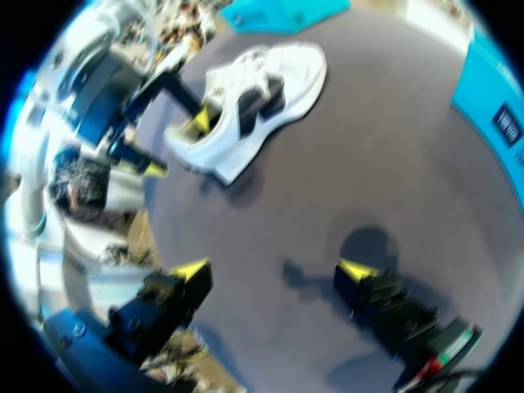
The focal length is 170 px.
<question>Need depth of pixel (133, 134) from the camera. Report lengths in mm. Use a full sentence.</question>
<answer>The depth at pixel (133, 134) is 2838 millimetres.</answer>
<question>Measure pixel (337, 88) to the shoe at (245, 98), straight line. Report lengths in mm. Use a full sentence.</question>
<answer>The real-world distance between pixel (337, 88) and the shoe at (245, 98) is approximately 154 millimetres.</answer>
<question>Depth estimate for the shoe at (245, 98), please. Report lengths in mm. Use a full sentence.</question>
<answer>The distance from the camera to the shoe at (245, 98) is 178 millimetres.</answer>
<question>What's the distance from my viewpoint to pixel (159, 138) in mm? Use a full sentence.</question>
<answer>From where the picture was taken, pixel (159, 138) is about 445 millimetres away.</answer>
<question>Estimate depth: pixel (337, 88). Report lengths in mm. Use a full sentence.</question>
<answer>The depth of pixel (337, 88) is 221 millimetres.</answer>
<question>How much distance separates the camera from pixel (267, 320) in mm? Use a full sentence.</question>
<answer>Looking through the camera, pixel (267, 320) is about 204 millimetres away.</answer>
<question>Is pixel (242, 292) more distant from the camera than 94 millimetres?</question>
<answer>yep</answer>
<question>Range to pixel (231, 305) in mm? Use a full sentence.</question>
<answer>From where the picture was taken, pixel (231, 305) is about 233 millimetres away.</answer>
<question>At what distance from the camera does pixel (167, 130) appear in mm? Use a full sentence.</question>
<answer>The range from the camera to pixel (167, 130) is 183 millimetres.</answer>
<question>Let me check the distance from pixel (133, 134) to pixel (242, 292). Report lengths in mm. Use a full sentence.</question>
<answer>Taking depth into account, pixel (133, 134) and pixel (242, 292) are 4536 millimetres apart.</answer>
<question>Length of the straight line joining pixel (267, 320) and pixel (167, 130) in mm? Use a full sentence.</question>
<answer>Measured point to point, pixel (267, 320) and pixel (167, 130) are 298 millimetres apart.</answer>
